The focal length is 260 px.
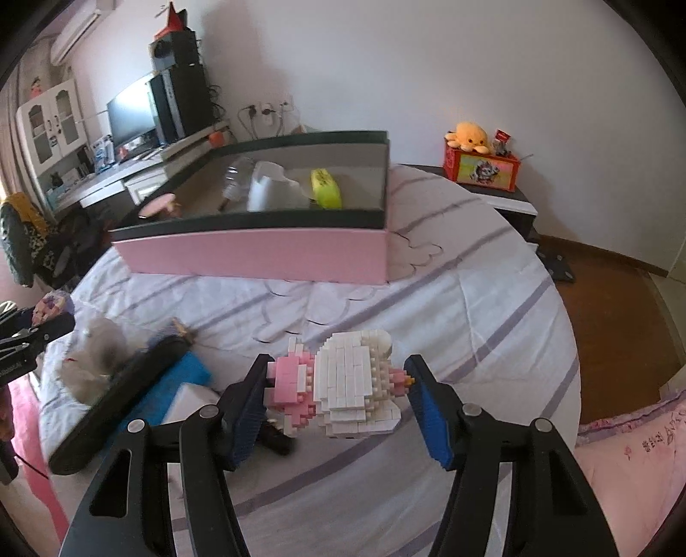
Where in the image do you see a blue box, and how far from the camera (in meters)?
(171,386), 0.117 meters

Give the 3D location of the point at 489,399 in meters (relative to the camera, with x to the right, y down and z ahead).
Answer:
(0.082, 0.057, 0.118)

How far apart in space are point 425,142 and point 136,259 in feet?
4.12

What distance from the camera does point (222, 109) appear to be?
3.437 feet

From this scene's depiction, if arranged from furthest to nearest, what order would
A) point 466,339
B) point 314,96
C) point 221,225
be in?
point 314,96 → point 221,225 → point 466,339

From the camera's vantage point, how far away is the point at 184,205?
300mm

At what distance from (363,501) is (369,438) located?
3.2 centimetres

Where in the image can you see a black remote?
(119, 394)

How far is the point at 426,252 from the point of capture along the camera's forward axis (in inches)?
8.07

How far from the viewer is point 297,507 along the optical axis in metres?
0.09

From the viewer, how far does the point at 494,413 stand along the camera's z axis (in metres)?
0.11

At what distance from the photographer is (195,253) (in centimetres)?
19.5

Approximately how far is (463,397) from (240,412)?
11.0cm

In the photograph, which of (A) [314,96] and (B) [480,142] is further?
(A) [314,96]

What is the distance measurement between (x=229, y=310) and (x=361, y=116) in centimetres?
120.3

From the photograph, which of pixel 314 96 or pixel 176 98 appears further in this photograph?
pixel 314 96

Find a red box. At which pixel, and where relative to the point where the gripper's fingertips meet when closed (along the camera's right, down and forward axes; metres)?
[480, 167], offset (0.601, -0.567, 0.776)

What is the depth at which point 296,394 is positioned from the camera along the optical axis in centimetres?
8.9

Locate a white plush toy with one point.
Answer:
(91,360)

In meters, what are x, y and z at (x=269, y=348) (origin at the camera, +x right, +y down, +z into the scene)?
(-0.042, 0.034, 0.157)

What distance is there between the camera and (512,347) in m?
0.14

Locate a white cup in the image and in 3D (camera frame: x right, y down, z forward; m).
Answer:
(269, 193), at (-0.057, -0.085, 0.209)
